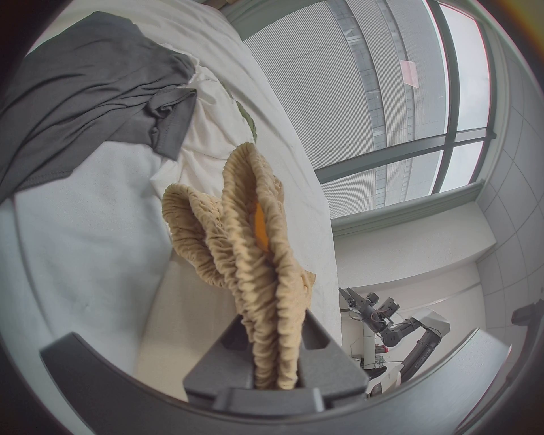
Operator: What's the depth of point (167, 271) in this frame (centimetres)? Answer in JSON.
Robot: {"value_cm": 12.1}
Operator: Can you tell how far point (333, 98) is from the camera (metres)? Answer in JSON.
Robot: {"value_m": 0.881}
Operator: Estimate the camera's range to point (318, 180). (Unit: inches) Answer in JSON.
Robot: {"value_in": 53.8}
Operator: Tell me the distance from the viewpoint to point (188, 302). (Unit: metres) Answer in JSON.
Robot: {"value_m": 0.132}
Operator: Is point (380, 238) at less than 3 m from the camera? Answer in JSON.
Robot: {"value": true}
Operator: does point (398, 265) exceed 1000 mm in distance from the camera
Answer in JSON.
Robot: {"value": true}
